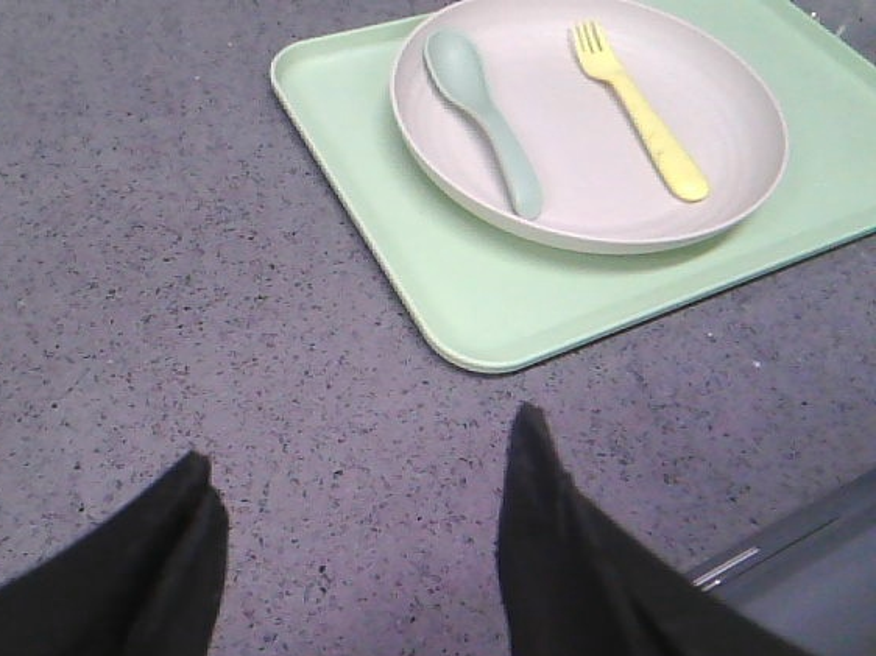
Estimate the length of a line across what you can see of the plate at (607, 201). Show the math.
Real span: about 21.9 cm
Opposite edges: (399, 126), (786, 126)
Apparent span = 786 - 399 = 387 px
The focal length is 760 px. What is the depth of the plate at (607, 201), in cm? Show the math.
Distance from the camera = focal length * real span / apparent span = 760 * 21.9 / 387 = 43.0 cm
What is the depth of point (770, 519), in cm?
32.3
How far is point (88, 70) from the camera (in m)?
0.47
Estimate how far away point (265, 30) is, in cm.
51.0
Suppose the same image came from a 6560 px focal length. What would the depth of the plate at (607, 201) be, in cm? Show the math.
Distance from the camera = focal length * real span / apparent span = 6560 * 21.9 / 387 = 371.2 cm
